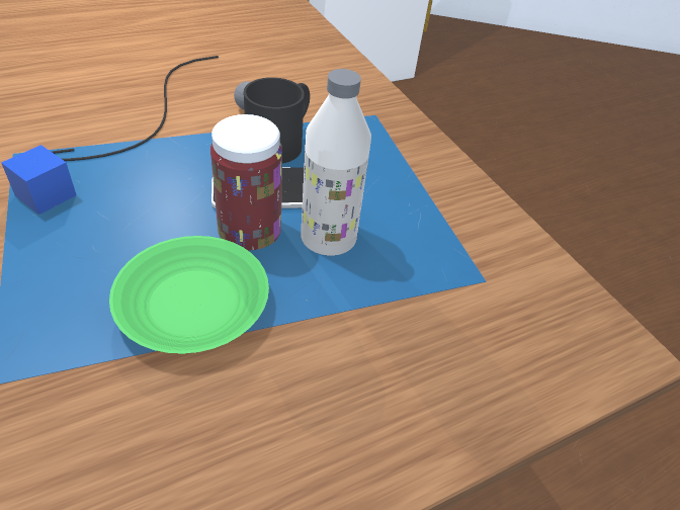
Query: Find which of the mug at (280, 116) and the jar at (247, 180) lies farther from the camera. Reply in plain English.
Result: Out of the mug at (280, 116) and the jar at (247, 180), the one further from the camera is the mug.
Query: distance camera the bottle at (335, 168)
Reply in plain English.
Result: The range from the camera to the bottle at (335, 168) is 54 cm.
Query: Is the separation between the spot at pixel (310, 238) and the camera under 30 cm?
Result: nope
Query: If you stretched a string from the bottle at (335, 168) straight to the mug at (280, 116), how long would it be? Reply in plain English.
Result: Going straight from the bottle at (335, 168) to the mug at (280, 116) covers 18 cm.
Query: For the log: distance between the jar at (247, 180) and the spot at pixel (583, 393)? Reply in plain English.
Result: Taking depth into account, the jar at (247, 180) and the spot at pixel (583, 393) are 38 cm apart.
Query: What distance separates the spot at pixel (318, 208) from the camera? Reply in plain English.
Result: Looking through the camera, the spot at pixel (318, 208) is about 58 cm away.
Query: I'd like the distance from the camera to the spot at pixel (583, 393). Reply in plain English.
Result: The distance from the camera to the spot at pixel (583, 393) is 53 cm.
